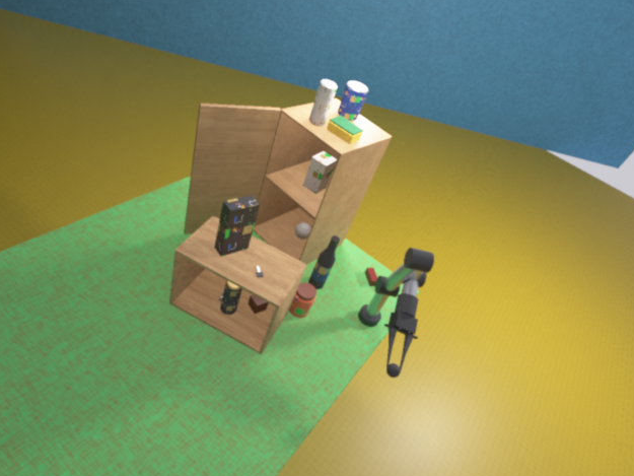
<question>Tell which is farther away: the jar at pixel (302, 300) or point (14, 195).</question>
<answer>Point (14, 195)</answer>
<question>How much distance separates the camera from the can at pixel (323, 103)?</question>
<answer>Approximately 1.30 metres</answer>
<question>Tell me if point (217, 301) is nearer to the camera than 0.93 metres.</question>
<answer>No</answer>
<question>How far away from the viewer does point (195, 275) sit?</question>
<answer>Approximately 1.41 metres</answer>
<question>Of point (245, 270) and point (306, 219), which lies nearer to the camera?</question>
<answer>Point (245, 270)</answer>
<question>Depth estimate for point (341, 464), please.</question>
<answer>Approximately 1.74 metres</answer>
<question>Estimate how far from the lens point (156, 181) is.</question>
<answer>Approximately 2.68 metres</answer>
